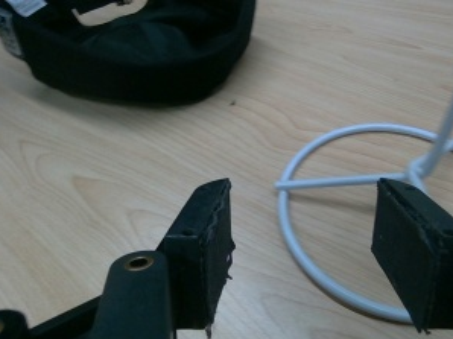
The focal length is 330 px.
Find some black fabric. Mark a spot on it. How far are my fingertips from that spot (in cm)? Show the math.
Where the fingertips would meet: pixel (302, 201), depth ≈ 11.2 cm
Black fabric: pixel (157, 57), depth ≈ 26.1 cm
Ahead = object depth - fingertip depth = 26.1 - 11.2 = 14.9 cm
Right of the fingertips ≈ -10.3 cm
Down from the fingertips ≈ -10.6 cm
Distance = √(ahead² + right² + down²) = √(14.9² + (-10.3)² + (-10.6)²) = 21.0 cm
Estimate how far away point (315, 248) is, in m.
0.174
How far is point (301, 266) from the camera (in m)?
0.168
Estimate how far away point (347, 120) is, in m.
0.242
